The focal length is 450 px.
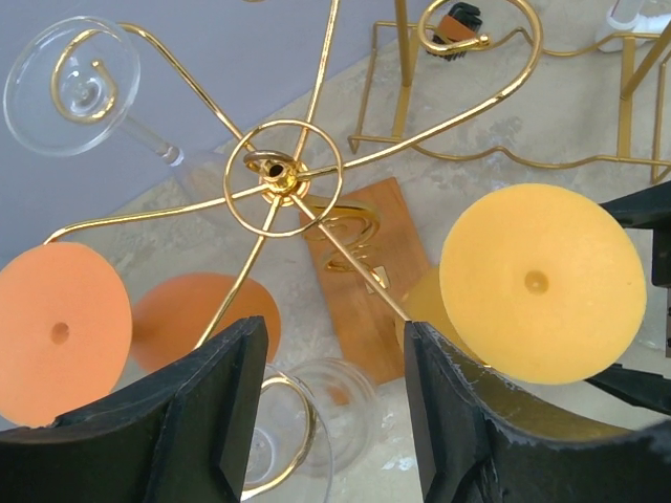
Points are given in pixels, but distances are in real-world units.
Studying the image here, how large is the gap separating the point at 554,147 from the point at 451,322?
16.77 inches

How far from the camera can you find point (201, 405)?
0.090 metres

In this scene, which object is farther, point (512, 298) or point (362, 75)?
point (362, 75)

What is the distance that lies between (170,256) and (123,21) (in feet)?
0.888

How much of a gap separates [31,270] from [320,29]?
0.433 metres

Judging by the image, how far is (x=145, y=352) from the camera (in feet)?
0.813

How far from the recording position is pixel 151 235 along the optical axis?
59.2 centimetres

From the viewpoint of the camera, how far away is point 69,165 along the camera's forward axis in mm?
518

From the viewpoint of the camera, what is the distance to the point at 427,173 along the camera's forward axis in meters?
0.532

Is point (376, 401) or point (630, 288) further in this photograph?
point (376, 401)

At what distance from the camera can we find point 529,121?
0.520 metres

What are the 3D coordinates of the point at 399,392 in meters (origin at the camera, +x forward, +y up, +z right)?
(0.481, -0.151, 0.070)

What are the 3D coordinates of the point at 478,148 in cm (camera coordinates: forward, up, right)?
(52.6, 12.2, 16.9)

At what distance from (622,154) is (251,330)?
18.38 inches

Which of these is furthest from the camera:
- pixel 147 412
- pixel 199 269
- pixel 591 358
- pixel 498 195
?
pixel 199 269

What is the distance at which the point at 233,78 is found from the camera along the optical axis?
0.523 metres

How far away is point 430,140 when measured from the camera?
0.541 m

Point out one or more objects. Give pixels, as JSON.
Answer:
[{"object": "orange glass", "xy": [50, 333]}, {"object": "clear glass", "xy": [73, 71]}]
